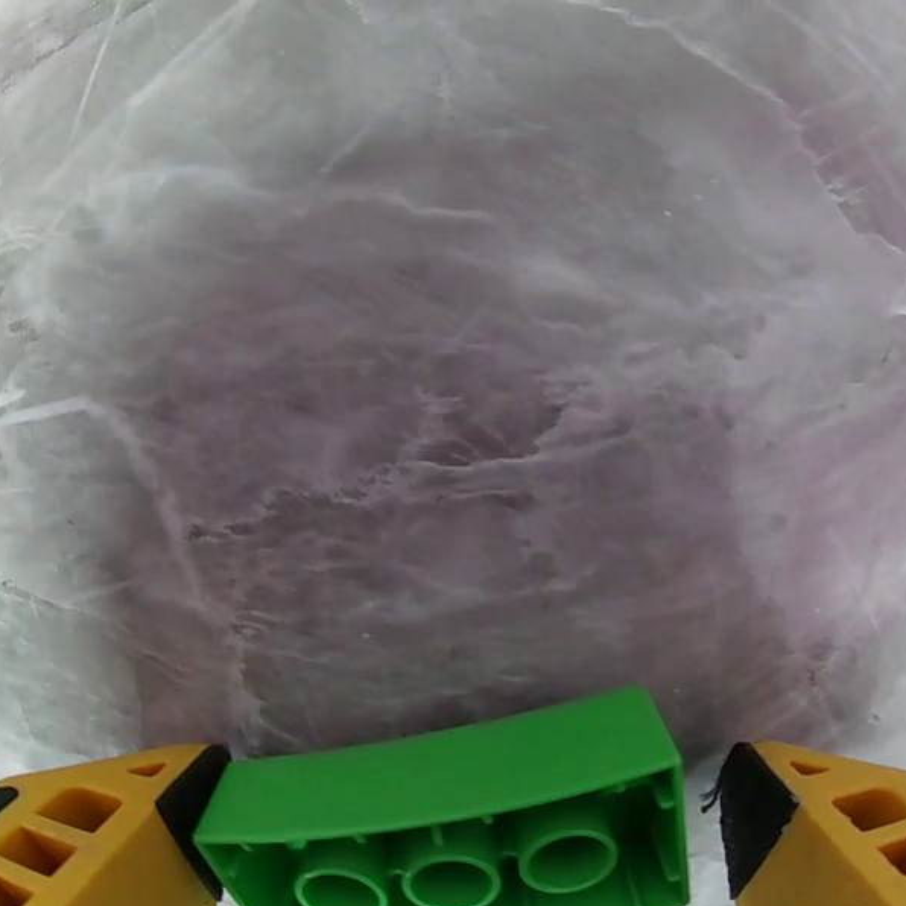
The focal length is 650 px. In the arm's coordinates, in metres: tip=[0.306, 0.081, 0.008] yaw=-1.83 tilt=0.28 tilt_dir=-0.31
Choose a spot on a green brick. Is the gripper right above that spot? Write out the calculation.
Green brick: at (540, 817)
Going straight down, the gripper lands at: (485, 785)
Gap right in the image ≈ 0.006 m
Gap up in the image ≈ 0.008 m (measured in the arm's xy plane; from this camera angle, the point appears below the landing spot)
Image right, in the arm's axes = (cos(yaw), sin(yaw)) = (cos(-1.83), sin(-1.83)) = (-0.256, -0.967)
Image up, in the arm's axes = (-sin(yaw), cos(yaw)) = (0.967, -0.256)
Move = gap right * image right + gap up * image up = 0.006 * (-0.256, -0.967) + 0.008 * (0.967, -0.256) = (0.006, -0.008) m
Goal = tip + move = (0.306, 0.081) + (0.006, -0.008) = (0.312, 0.073) m
Length of the move = sqrt(0.006^2 + (-0.008)^2) = 0.010 m
Lined up (within 0.02 m)? 0.010 < 0.02, so yes
